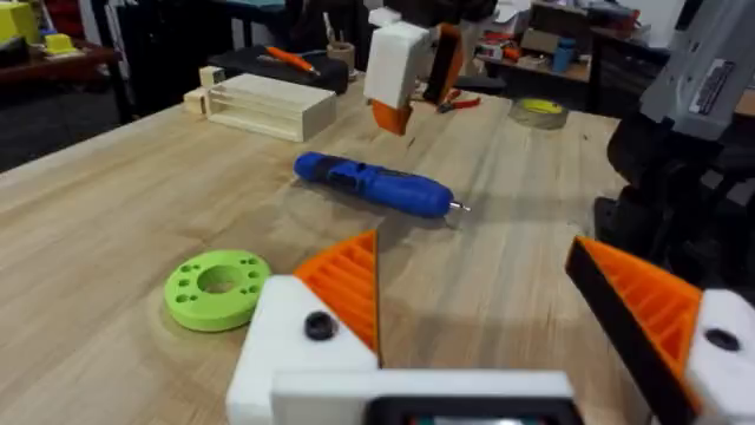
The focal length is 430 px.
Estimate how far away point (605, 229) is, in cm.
48.9
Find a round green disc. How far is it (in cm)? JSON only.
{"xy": [214, 285], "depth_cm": 38.9}
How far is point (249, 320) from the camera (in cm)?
36.2
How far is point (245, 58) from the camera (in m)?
0.826
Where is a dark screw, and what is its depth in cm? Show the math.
Location: (321, 325)
Edge pixels: (304, 325), (336, 325)
Size in pixels = 336 - 304 = 32 px
Actual size ≈ 1.1 cm
Depth = focal length × actual size / size in pixels = 430 × 1.1 / 32 = 14.8 cm
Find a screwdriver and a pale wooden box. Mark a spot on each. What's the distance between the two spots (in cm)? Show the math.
Screwdriver: at (413, 194), depth ≈ 49.3 cm
Pale wooden box: at (271, 106), depth ≈ 67.3 cm
Offset across the image ≈ 25.2 cm
Depth offset = 67.3 - 49.3 = 18.0 cm
Total distance = √(offset across the image² + depth offset²) = √(25.2² + 18.0²) = 31.0 cm
